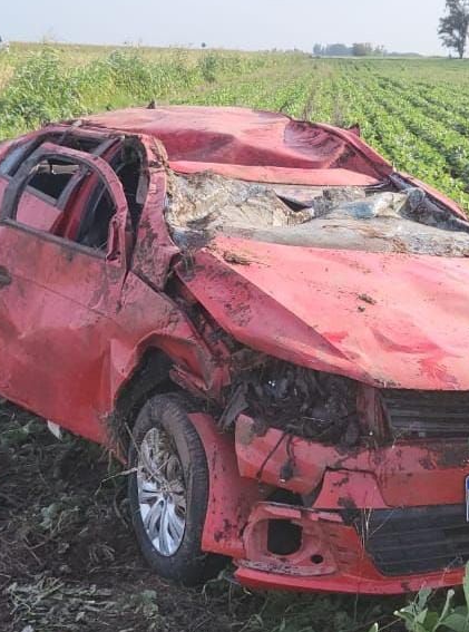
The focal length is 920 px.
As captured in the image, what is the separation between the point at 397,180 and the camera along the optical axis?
5.50 m

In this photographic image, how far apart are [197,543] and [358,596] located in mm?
627

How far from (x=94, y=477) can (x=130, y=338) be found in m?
1.04

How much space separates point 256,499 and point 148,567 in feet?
2.35

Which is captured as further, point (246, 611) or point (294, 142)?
point (294, 142)

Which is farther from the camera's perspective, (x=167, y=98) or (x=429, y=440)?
(x=167, y=98)

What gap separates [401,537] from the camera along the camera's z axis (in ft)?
10.1

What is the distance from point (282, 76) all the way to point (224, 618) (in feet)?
167

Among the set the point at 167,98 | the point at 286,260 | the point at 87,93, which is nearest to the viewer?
the point at 286,260

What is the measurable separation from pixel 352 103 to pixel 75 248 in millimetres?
29660

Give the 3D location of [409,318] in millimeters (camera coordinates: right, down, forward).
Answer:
(662, 8, 3460)

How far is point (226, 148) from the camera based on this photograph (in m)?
5.19

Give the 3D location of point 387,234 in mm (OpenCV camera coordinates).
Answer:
(756, -403, 4530)

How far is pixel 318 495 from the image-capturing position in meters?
3.08

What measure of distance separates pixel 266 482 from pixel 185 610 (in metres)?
0.63

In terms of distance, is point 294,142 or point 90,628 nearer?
point 90,628

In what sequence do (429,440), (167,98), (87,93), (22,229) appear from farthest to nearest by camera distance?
(167,98) > (87,93) > (22,229) > (429,440)

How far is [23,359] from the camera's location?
470 cm

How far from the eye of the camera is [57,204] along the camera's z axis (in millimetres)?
4810

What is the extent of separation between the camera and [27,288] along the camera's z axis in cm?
472

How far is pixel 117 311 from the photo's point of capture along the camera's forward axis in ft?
13.1

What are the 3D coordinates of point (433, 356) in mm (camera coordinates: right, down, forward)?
(704, 141, 3221)

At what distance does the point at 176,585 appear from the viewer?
354 centimetres
